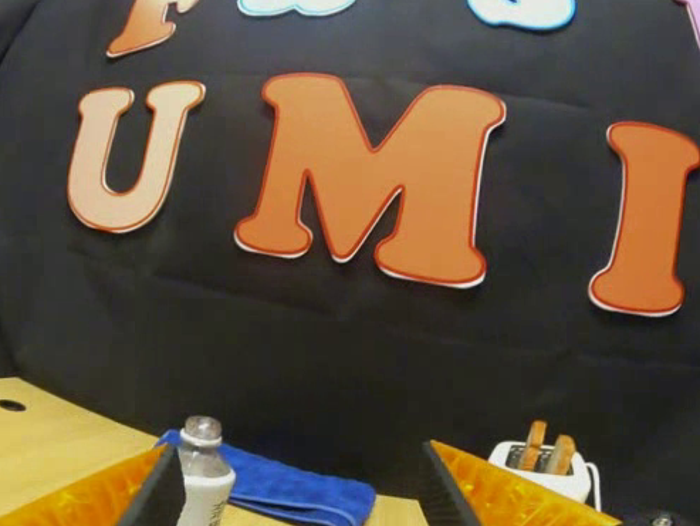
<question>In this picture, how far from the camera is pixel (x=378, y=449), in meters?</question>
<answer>0.521</answer>
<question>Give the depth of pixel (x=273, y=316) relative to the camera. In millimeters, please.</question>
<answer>551</answer>
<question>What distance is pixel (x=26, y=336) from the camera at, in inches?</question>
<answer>25.3</answer>
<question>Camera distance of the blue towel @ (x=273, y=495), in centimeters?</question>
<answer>47.1</answer>
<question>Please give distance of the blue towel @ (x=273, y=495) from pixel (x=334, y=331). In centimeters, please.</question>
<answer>24.2</answer>
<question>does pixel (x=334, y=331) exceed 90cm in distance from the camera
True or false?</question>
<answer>false</answer>
